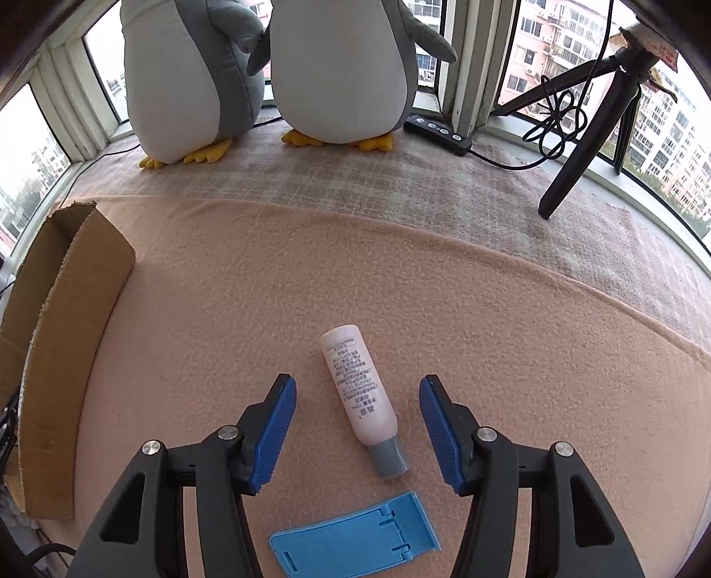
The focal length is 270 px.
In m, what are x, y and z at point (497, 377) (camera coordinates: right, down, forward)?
(0.076, 0.046, 0.126)

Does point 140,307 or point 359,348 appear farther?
point 140,307

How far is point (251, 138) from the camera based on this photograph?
251 millimetres

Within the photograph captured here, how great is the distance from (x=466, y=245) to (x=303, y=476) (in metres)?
0.162

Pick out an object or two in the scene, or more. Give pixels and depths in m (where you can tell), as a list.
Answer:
- power strip (438,133): 0.223 m
- flat blue plastic stand (355,539): 0.087 m
- box (57,356)
- grey cap (388,458): 0.100 m
- black tripod (605,120)

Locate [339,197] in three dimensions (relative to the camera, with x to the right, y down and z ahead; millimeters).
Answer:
(-12, -67, 193)

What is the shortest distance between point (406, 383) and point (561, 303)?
0.119m

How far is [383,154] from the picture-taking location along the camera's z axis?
22.0 centimetres

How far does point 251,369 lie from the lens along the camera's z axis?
0.438ft

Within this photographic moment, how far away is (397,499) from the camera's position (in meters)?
0.098

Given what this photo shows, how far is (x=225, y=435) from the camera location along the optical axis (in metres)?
0.070

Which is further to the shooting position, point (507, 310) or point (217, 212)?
point (217, 212)

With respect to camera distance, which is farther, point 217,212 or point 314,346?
point 217,212

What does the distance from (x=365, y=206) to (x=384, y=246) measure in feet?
0.131

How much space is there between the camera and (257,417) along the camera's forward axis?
82 mm

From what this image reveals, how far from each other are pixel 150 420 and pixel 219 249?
0.123 meters

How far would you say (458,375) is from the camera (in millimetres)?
128

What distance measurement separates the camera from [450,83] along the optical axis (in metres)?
0.206
